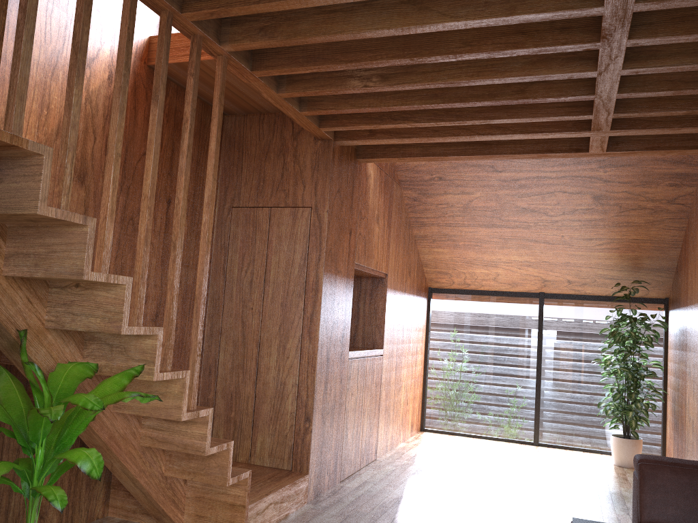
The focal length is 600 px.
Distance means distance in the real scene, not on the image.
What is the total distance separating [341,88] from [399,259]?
8.68ft

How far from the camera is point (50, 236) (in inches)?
79.5

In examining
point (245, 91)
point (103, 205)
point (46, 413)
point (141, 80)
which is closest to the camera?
point (46, 413)

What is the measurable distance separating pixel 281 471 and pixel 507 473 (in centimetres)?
204

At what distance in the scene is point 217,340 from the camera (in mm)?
4037

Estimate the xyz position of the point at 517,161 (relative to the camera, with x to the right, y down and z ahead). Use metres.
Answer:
(1.29, -0.85, 4.92)

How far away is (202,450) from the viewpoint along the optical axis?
2656 mm

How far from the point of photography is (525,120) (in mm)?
3329

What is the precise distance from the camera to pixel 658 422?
5812mm

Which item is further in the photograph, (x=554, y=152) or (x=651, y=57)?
(x=554, y=152)

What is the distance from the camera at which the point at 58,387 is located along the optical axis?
2093 mm

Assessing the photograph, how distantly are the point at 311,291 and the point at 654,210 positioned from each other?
3047mm

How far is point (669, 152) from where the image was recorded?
3.71 metres

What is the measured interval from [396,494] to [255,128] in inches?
104

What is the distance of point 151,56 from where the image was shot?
3431mm

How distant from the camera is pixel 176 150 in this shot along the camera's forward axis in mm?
3720

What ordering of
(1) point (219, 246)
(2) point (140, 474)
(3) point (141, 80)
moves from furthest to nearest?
(1) point (219, 246)
(3) point (141, 80)
(2) point (140, 474)

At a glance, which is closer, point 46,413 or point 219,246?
point 46,413

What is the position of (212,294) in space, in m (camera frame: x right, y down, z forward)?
(-0.99, 0.20, 4.09)

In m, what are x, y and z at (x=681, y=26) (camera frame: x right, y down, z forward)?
(1.23, -0.91, 2.30)

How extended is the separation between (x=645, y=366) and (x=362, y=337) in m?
2.87

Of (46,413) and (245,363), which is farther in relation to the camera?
(245,363)

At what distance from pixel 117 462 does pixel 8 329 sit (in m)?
0.89
